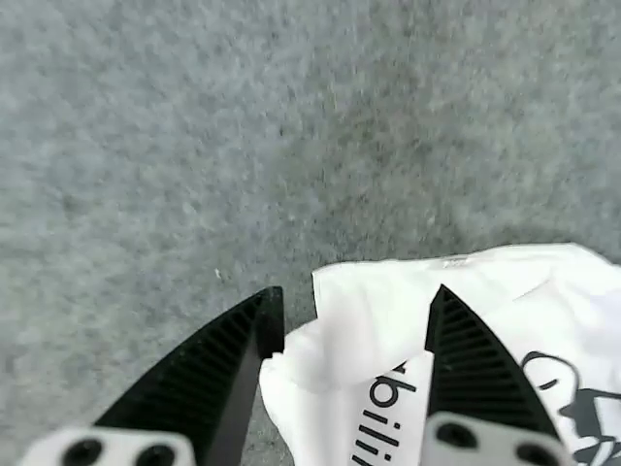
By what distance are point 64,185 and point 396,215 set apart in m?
0.150

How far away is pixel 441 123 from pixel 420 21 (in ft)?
0.164

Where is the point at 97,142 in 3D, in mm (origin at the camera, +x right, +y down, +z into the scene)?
(-89, -37, 194)

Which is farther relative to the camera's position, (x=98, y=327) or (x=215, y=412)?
(x=98, y=327)

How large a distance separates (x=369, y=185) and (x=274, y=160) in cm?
4.7

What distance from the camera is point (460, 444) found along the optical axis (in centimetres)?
7.4

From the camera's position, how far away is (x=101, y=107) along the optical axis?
0.642 feet

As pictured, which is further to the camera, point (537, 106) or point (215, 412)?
point (537, 106)

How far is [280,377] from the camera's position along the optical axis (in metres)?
0.191

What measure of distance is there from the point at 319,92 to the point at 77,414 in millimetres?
178

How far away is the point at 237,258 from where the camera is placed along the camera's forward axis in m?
0.201

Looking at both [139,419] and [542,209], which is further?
[542,209]

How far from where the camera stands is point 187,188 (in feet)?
0.653

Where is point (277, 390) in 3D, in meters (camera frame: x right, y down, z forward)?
(-0.010, 0.071, 0.192)

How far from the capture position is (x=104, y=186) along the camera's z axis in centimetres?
19.4

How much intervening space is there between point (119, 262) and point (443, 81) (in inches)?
6.89

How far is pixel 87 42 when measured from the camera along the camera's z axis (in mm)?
196

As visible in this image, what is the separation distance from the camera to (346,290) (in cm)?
19.7

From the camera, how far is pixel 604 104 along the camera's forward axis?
9.21 inches

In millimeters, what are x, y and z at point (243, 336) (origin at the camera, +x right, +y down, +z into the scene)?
(-14, 27, 111)

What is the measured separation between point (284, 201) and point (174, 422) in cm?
13.2
